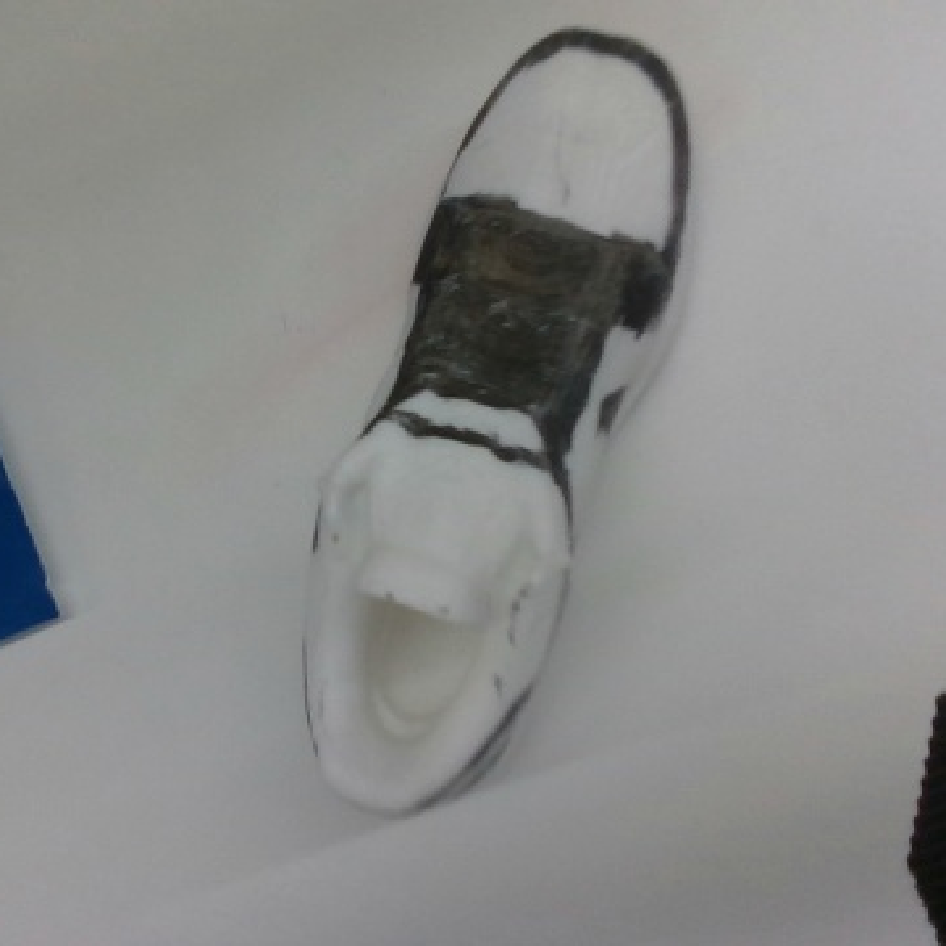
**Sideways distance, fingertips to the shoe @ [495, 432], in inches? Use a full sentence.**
The lateral offset of the shoe @ [495, 432] from the gripper fingertips is 0.5 inches to the right.

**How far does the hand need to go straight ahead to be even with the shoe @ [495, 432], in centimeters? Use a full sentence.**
The along-axis distance from the fingertips to the shoe @ [495, 432] works out to 10.1 centimeters.

